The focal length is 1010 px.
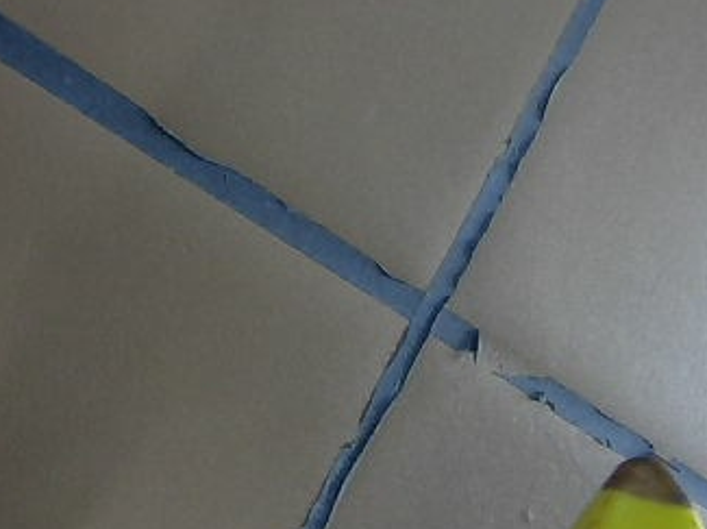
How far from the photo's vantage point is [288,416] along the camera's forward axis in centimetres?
31.0

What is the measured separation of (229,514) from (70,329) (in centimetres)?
7.5

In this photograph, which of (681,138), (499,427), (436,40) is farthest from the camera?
(681,138)

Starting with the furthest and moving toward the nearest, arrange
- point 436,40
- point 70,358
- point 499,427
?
point 499,427 > point 436,40 > point 70,358

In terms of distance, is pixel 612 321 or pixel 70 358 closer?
pixel 70 358

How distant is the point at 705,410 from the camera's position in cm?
40.5

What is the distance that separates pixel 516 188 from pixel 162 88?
127 millimetres

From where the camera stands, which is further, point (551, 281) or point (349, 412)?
point (551, 281)

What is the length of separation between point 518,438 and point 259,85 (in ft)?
0.51

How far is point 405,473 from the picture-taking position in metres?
0.34

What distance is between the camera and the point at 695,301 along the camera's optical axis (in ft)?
1.29

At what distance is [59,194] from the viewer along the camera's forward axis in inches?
10.45

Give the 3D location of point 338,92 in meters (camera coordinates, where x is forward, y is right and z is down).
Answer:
(0.300, -0.005, -0.051)

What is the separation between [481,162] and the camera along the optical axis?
33.0 centimetres

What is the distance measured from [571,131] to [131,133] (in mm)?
155

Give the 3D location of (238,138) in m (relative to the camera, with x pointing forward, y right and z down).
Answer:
(0.287, -0.033, -0.036)

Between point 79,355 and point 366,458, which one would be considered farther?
point 366,458

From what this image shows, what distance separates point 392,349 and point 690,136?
14.8cm

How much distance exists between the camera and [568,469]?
0.37 metres

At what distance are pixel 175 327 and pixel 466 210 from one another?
10.3 centimetres

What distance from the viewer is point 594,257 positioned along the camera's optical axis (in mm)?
363

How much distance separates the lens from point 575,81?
0.34 meters

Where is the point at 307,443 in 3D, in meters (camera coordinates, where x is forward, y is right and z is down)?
(0.315, -0.014, 0.054)
